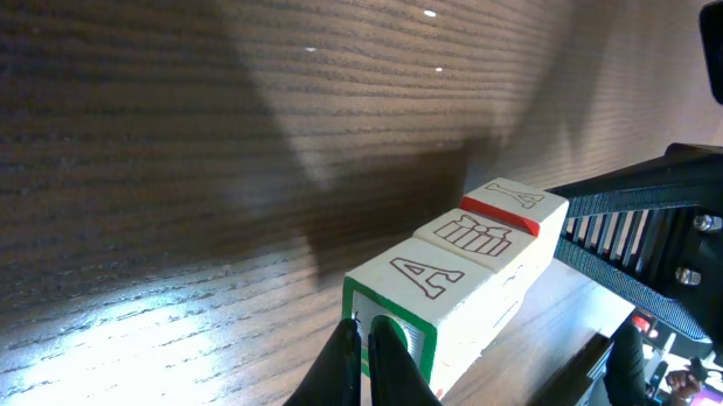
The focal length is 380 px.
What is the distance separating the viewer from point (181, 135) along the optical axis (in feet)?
0.27

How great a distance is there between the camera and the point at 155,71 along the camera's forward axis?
74 millimetres

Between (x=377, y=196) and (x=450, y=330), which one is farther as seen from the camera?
(x=377, y=196)

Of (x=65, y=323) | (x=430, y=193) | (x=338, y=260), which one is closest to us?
(x=65, y=323)

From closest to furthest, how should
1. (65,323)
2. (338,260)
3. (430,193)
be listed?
1. (65,323)
2. (338,260)
3. (430,193)

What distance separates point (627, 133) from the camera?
293 mm

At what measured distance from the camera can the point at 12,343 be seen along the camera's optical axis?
0.07 m

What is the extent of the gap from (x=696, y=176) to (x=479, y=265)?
0.09 metres

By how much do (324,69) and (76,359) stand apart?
8.7cm

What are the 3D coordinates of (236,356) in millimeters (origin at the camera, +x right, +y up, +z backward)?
(-36, -45, -109)

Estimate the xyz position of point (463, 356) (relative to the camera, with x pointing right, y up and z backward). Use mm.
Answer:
(26, -40, -97)

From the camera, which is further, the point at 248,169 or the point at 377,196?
the point at 377,196

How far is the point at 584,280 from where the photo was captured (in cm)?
36.1

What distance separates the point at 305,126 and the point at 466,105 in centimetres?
7.2

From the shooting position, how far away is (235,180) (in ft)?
0.30

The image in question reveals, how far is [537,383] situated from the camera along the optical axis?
373mm

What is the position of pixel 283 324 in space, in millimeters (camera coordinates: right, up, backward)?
(-24, -38, -118)

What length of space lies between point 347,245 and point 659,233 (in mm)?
119

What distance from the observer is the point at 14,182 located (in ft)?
0.21

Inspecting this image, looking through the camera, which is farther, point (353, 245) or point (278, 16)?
point (353, 245)

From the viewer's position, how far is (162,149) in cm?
7.9

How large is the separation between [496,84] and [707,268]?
0.10 m

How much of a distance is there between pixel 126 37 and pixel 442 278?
0.08m
